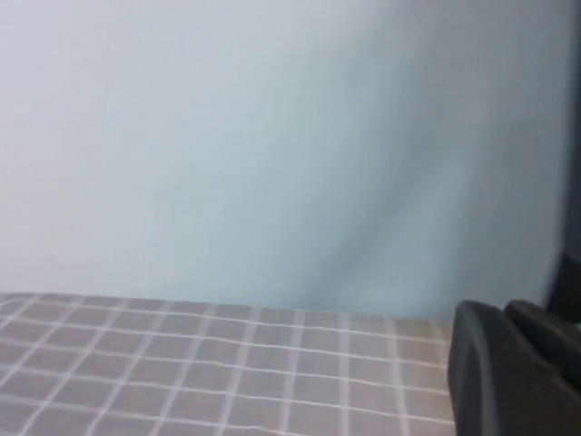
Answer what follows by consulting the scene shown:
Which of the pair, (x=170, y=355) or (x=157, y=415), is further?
(x=170, y=355)

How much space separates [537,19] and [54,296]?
54.6 centimetres

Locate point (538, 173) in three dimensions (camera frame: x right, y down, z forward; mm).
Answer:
(237, -54, 524)

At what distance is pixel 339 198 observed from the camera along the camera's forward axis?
1.806ft

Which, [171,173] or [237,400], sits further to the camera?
[171,173]

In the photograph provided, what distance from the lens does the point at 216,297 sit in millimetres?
609

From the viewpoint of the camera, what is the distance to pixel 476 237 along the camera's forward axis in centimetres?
55.7

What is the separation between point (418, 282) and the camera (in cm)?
58.3

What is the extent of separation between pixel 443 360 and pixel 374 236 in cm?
13.7

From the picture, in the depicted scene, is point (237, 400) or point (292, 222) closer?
point (237, 400)

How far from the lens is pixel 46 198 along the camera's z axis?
574mm

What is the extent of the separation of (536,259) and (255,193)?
0.961 feet

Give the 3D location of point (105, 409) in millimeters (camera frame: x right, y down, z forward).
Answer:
(-144, 142, 440)

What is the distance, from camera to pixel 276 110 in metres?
0.516

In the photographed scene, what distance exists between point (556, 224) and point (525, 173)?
6.5 centimetres

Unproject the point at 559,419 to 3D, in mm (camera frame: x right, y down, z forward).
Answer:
(32, 22, 66)

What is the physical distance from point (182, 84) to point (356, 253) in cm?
24.1

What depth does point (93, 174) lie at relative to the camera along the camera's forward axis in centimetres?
55.9

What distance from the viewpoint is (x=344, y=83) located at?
50.0cm

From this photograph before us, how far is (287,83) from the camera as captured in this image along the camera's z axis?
0.504 meters

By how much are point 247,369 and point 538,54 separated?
37.6 centimetres
